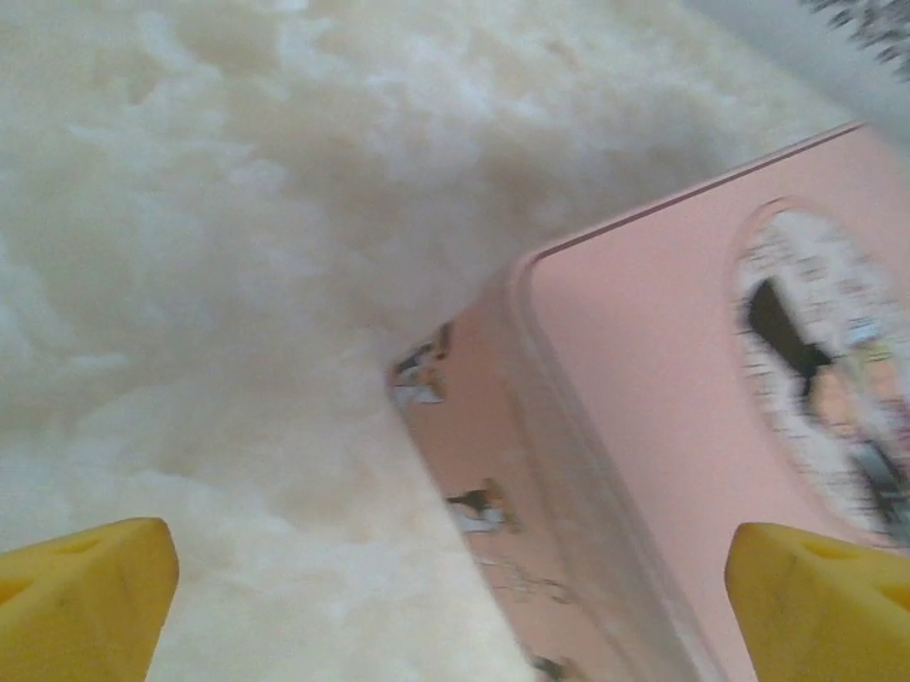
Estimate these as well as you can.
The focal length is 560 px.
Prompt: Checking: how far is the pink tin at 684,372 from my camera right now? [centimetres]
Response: 14.9 centimetres

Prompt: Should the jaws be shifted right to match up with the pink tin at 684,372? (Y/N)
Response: Y

